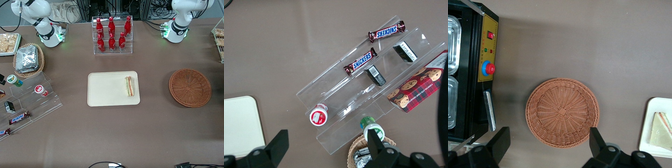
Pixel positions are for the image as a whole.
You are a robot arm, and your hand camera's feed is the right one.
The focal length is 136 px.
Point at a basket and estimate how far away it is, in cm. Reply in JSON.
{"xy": [563, 111], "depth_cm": 57.5}
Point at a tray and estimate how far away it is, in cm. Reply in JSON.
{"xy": [648, 140], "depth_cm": 59.2}
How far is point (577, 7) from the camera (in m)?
0.526
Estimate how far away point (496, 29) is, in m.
0.525
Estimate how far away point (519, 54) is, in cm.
56.2
